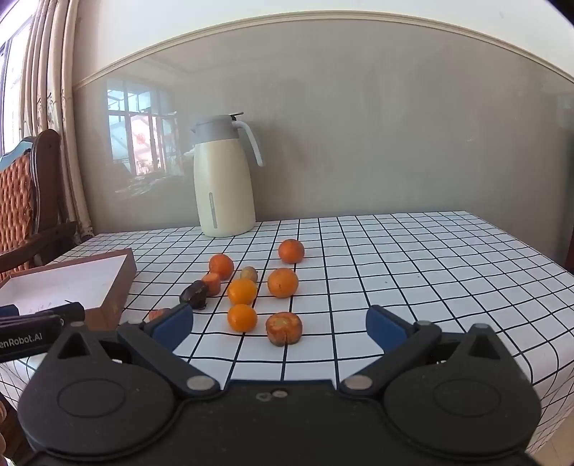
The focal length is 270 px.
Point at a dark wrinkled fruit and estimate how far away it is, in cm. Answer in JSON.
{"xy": [194, 295], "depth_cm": 30.9}
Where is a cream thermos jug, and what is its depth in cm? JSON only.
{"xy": [222, 180], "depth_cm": 54.6}
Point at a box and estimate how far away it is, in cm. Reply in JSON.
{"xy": [98, 282], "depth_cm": 40.2}
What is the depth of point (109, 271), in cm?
42.2
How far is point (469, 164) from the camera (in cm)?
58.9
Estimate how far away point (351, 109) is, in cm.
58.9
